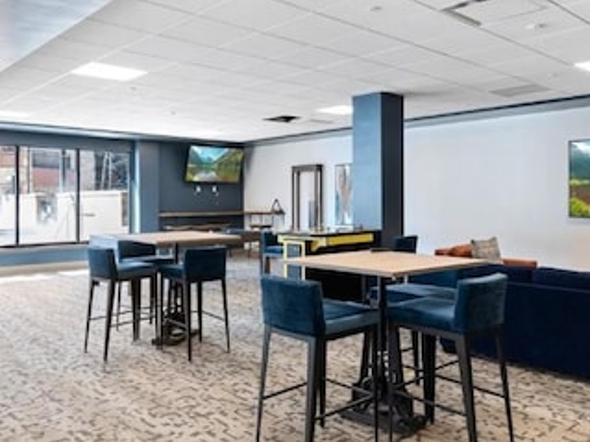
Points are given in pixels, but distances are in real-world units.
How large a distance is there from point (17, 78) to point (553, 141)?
7.45 m

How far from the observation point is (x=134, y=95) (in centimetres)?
725

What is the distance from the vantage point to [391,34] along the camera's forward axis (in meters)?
4.62

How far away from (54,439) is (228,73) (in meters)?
4.03

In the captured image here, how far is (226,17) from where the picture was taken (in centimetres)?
417

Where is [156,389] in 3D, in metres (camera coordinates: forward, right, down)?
(4.10, -1.02, 1.22)

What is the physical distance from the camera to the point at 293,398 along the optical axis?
12.7 ft

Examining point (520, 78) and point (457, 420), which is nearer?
point (457, 420)

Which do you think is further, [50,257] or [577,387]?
[50,257]

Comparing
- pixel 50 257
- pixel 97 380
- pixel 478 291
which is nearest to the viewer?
pixel 478 291

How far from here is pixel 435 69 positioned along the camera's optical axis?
19.2ft

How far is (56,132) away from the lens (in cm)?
1105

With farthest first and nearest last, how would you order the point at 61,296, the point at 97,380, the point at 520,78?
the point at 61,296 → the point at 520,78 → the point at 97,380

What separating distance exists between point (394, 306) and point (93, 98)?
5.81m

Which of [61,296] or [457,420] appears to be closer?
[457,420]

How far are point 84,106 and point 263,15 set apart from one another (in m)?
4.83

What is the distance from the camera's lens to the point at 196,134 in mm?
11662

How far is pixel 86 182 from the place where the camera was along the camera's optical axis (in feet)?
40.1

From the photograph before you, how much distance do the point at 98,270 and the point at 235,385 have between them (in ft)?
5.60

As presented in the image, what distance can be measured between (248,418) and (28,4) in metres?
3.01

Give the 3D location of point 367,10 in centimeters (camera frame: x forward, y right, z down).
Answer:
(404, 52, -154)

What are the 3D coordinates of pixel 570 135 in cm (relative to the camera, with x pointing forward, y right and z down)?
(835, 407, -127)

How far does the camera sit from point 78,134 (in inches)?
447
